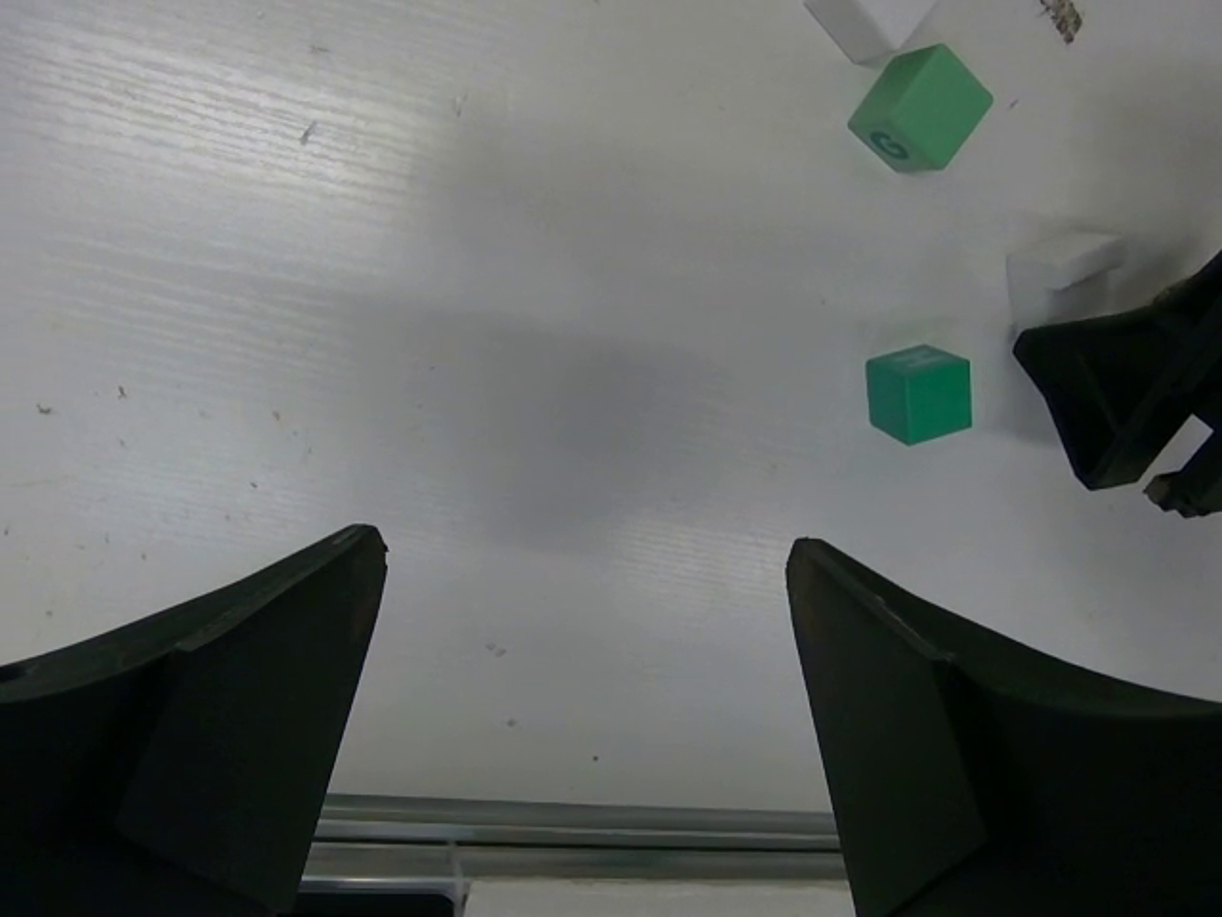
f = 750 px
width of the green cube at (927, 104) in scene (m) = 0.038
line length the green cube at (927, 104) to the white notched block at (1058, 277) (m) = 0.113
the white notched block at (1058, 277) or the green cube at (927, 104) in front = green cube
